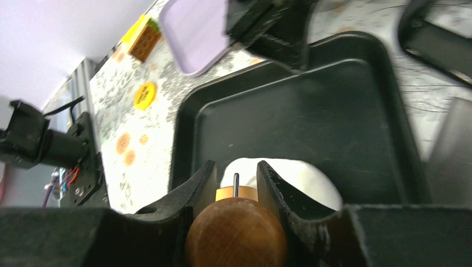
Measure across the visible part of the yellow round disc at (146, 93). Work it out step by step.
Real size ≈ 5.3 cm
Edge pixels: (135, 108), (154, 83)
Apparent size = √((154 - 135)² + (108 - 83)²) = 31 px
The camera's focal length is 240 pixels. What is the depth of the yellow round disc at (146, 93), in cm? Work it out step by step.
Distance from the camera = focal length · real size / apparent size = 240 · 5.3 / 31 = 41.0 cm
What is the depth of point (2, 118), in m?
0.324
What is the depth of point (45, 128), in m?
0.388
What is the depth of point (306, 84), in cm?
25.4
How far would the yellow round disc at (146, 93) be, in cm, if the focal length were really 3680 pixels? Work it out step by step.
Distance from the camera = focal length · real size / apparent size = 3680 · 5.3 / 31 = 629.2 cm
